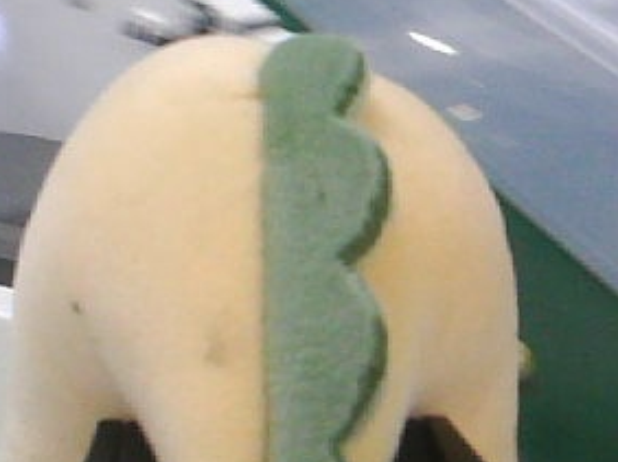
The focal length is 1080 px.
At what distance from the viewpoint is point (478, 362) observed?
12.1 centimetres

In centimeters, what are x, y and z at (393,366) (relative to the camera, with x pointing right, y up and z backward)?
(0.8, -1.3, -10.2)

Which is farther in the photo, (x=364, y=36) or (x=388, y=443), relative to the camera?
(x=364, y=36)

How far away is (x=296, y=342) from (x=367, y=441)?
11 mm

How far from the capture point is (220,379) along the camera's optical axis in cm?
9.8

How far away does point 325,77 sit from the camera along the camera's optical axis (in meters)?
0.113

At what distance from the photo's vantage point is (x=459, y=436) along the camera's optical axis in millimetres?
112

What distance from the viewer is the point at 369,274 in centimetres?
10.4

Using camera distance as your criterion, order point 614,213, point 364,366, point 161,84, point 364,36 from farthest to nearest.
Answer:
point 364,36 → point 614,213 → point 161,84 → point 364,366

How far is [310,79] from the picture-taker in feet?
0.370

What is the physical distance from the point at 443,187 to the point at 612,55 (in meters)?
0.604

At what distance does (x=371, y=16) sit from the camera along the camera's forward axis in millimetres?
957

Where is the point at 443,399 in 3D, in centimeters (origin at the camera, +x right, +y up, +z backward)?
(1.4, -1.8, -11.7)

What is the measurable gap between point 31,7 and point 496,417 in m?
0.849

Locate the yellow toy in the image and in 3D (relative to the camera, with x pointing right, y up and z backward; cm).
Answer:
(185, 336), at (-1.2, -1.0, -10.1)

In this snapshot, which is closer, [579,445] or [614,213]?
[579,445]

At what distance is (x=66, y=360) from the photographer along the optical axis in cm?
11.3

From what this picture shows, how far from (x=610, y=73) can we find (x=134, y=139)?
0.629 metres
